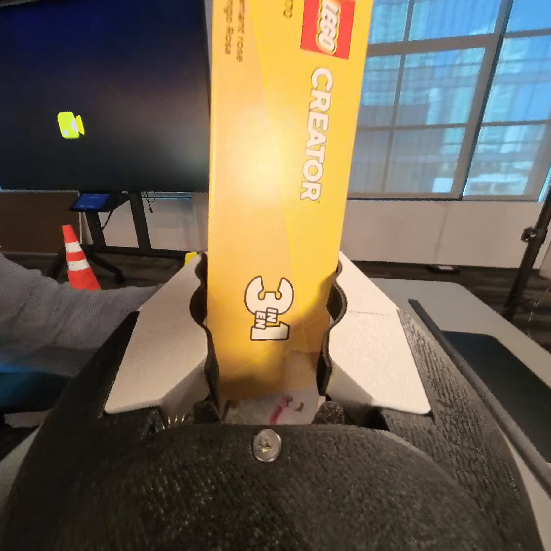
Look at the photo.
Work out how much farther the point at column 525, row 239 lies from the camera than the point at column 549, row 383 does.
It's 25.9 centimetres deeper.
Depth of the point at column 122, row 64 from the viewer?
It's roughly 130.0 centimetres from the lens.
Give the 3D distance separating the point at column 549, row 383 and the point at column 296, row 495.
They're about 55.2 centimetres apart.
